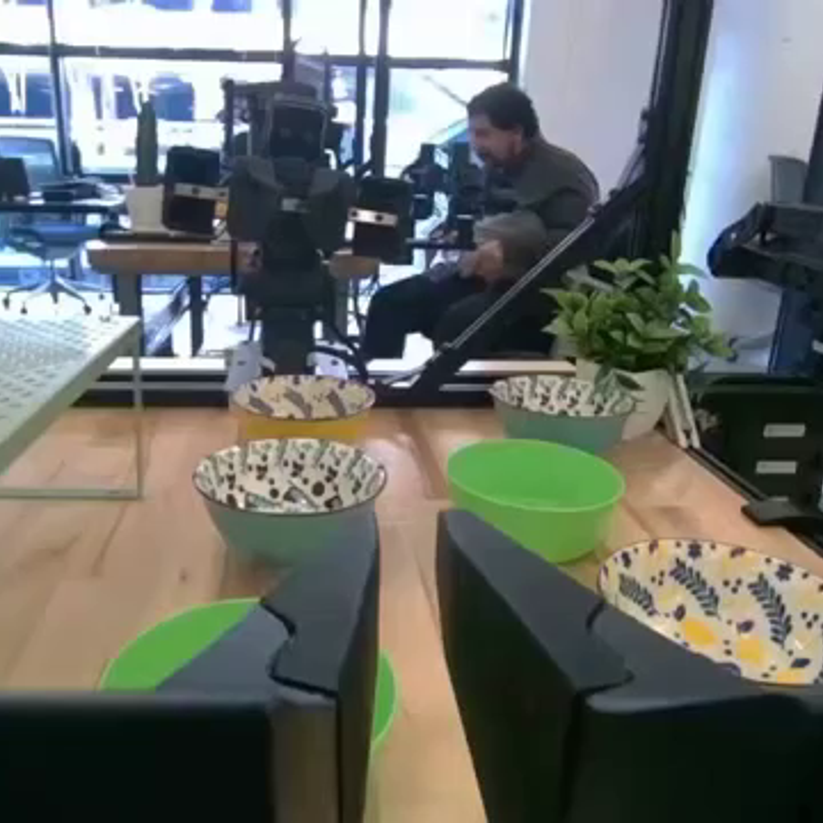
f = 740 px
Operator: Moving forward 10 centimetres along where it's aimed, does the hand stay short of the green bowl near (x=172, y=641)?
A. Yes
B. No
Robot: A
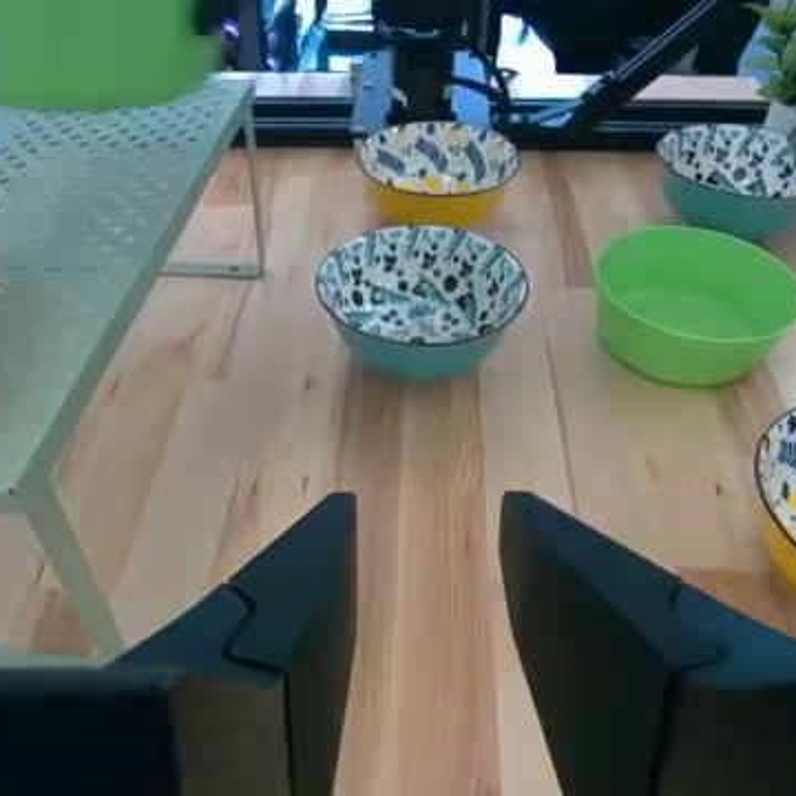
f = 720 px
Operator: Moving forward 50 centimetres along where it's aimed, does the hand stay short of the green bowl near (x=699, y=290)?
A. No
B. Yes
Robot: A
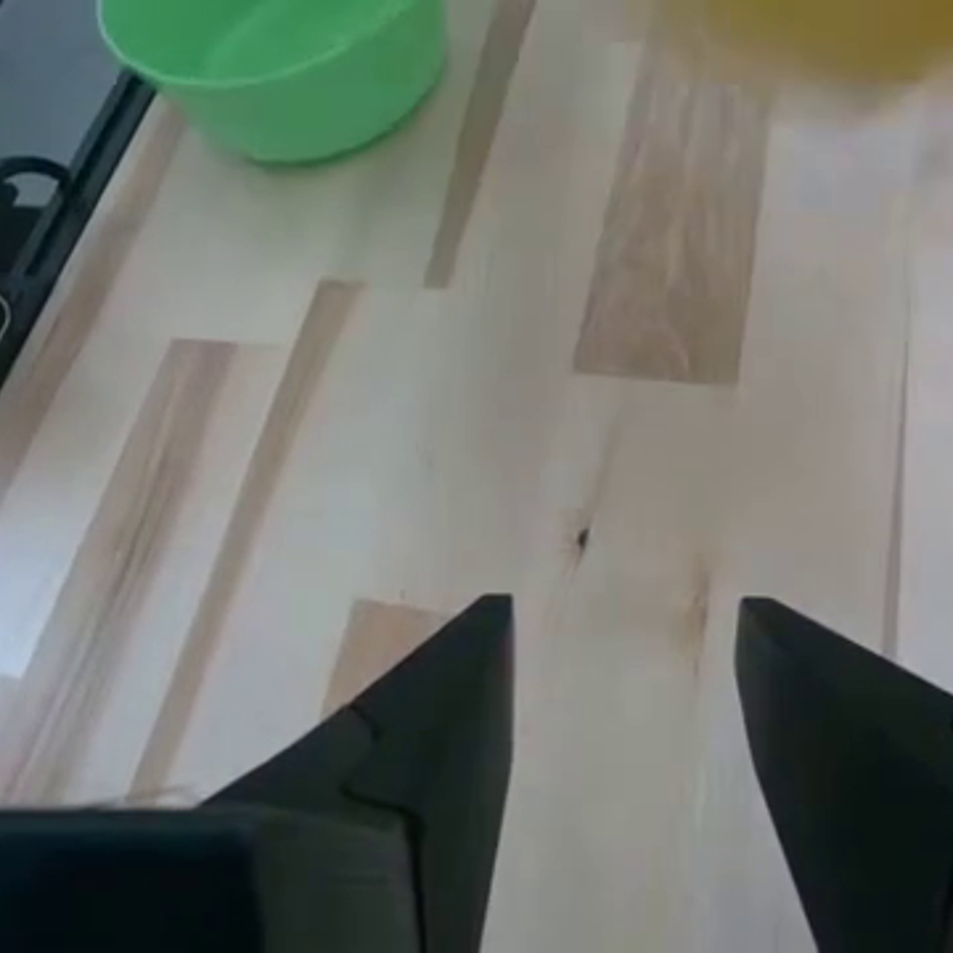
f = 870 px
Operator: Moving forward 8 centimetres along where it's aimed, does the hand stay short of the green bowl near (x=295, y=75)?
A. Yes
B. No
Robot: A
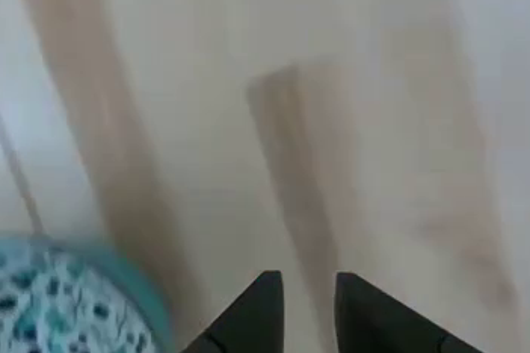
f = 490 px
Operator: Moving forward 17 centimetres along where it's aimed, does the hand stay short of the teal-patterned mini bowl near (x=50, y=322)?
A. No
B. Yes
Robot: A
